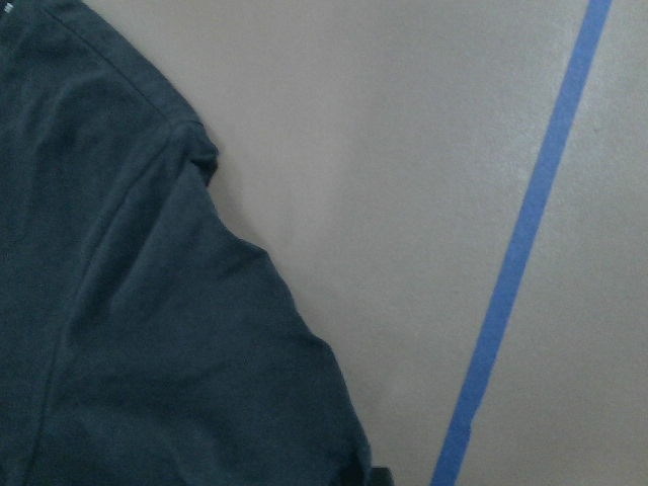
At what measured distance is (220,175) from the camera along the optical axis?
0.250 meters

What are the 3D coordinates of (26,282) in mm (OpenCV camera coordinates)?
(-159, 22, 248)

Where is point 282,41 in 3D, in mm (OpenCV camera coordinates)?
(-23, -111, 259)

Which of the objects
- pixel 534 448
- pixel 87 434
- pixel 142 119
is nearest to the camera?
pixel 534 448

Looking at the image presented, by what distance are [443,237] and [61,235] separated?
0.201m

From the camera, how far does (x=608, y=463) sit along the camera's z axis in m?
0.194

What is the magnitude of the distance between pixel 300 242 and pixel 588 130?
5.85 inches

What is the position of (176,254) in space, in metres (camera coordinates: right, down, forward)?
(-0.076, 0.007, 0.239)

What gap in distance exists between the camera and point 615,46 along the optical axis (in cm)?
22.9

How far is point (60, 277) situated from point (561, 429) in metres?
0.252

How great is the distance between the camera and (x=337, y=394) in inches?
8.31

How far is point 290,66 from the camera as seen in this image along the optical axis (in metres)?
0.255

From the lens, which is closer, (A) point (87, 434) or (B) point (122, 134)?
(A) point (87, 434)

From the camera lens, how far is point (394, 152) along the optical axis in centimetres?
23.6

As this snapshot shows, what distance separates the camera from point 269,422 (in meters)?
0.214

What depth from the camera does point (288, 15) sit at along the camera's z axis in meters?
0.261

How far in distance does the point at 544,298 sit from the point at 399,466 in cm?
9.9

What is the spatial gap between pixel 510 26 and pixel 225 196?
0.172 meters

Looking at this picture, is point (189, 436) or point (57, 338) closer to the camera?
point (189, 436)

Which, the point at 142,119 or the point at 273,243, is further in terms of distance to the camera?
the point at 142,119

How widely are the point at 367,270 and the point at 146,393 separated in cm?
12.3

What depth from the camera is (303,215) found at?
238mm

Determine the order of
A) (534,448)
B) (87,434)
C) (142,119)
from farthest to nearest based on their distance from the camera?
(142,119)
(87,434)
(534,448)
